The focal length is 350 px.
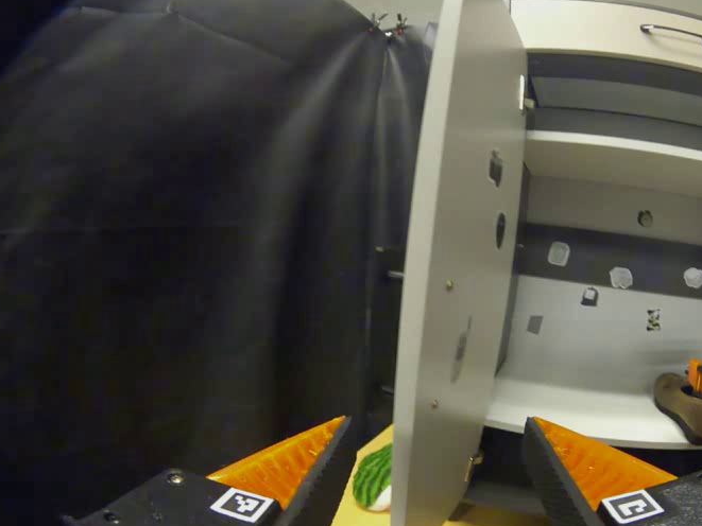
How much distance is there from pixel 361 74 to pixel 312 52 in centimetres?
21.1

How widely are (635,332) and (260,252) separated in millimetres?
773

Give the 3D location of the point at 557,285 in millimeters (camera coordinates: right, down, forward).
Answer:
(406, 50, 582)

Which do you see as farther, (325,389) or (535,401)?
(325,389)

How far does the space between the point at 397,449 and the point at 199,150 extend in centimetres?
56.3

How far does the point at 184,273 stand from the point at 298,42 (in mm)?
582

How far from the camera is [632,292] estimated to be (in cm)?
48.5

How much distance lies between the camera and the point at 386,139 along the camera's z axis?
85.2 cm

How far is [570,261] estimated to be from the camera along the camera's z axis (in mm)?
562

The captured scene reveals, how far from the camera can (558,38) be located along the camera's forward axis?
32.9 centimetres

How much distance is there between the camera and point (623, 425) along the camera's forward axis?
0.341m

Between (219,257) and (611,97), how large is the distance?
0.784 meters

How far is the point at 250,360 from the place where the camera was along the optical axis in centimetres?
64.5

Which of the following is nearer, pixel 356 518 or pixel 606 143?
pixel 606 143

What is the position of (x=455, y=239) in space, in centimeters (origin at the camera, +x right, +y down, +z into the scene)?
(6.5, -1.8, 20.6)

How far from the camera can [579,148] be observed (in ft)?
1.172

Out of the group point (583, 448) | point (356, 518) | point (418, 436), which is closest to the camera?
point (583, 448)

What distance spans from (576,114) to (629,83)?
0.624 feet

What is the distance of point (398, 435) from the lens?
20.4 centimetres

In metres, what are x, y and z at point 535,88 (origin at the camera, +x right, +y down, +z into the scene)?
(0.311, -0.379, 0.482)

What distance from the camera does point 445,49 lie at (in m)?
0.160

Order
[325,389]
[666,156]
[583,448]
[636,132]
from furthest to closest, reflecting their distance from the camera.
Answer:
[325,389] > [636,132] > [666,156] > [583,448]

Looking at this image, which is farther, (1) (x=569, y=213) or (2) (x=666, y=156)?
(1) (x=569, y=213)
